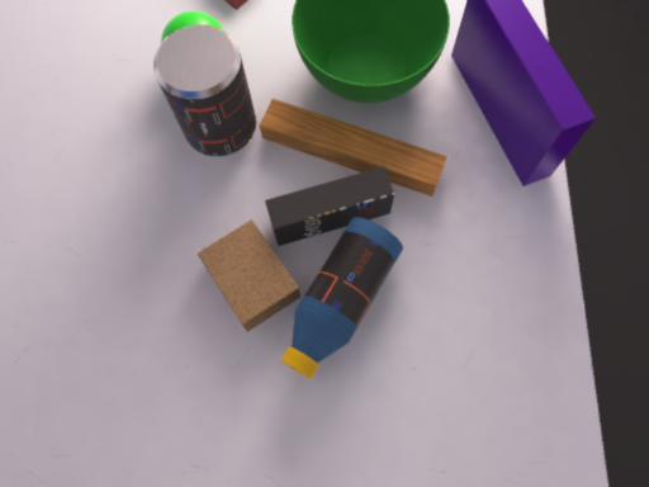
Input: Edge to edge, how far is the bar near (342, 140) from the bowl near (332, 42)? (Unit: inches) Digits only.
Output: 0.8
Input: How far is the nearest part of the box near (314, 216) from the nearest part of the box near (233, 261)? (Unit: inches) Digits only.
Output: 0.3
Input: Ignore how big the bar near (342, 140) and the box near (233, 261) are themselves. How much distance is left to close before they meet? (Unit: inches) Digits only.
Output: 3.7
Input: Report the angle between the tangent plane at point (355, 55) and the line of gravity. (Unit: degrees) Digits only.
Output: 90
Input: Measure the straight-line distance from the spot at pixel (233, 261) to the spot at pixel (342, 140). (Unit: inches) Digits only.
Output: 6.2
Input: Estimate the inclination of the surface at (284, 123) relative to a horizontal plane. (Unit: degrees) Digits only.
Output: 0
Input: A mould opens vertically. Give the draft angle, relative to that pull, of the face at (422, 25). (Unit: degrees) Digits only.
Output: 26
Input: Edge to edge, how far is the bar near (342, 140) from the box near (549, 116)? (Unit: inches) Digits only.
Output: 2.5
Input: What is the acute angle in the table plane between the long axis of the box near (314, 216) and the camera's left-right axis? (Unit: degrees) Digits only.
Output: 17
